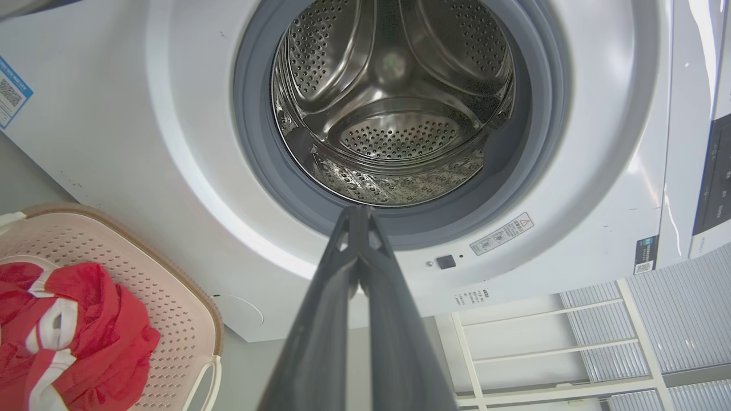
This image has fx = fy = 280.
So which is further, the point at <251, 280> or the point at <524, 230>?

The point at <251, 280>

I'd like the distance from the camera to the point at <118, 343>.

339 mm

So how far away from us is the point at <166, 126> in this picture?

316 mm

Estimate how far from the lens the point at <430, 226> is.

381 mm

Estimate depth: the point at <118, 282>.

391 mm

